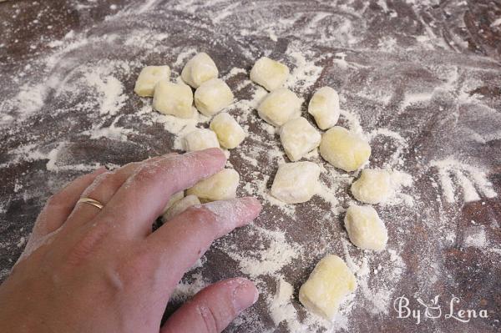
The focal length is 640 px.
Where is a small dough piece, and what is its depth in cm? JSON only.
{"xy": [327, 287], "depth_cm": 30.7}
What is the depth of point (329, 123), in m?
0.359
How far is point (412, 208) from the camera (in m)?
0.340
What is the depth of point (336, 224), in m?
0.335
